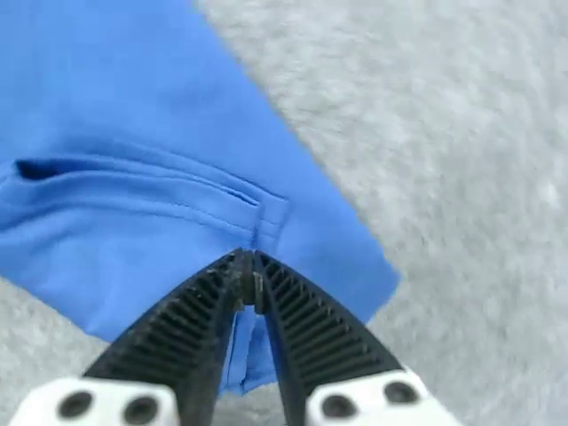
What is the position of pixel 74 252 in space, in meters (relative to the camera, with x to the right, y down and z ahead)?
(-0.082, 0.018, 0.163)

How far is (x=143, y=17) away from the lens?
15.9cm

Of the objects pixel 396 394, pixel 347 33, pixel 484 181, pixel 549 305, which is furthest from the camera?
pixel 549 305

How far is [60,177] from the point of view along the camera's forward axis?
15.4 centimetres

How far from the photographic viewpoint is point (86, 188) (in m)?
0.158

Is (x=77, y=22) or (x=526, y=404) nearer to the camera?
(x=77, y=22)

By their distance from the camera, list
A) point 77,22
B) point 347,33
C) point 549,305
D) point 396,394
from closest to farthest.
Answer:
point 396,394, point 77,22, point 347,33, point 549,305

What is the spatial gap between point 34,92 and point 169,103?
0.052 metres

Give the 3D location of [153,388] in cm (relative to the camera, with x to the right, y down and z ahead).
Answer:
(-2.4, 3.5, 7.7)

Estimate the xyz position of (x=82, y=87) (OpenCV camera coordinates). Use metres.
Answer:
(-0.078, -0.048, 0.161)

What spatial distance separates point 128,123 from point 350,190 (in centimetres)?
10.6

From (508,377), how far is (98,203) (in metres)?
0.261

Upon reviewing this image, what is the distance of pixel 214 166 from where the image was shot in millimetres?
166

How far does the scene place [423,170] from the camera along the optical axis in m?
0.205

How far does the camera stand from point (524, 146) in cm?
21.3

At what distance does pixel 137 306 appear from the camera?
0.168 meters

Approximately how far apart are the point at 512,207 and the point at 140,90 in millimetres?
199

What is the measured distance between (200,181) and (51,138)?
0.058 m

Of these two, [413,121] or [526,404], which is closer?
[413,121]

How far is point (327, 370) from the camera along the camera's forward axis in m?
0.086

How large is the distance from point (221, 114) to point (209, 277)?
0.261ft

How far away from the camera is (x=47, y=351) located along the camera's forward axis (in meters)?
0.194
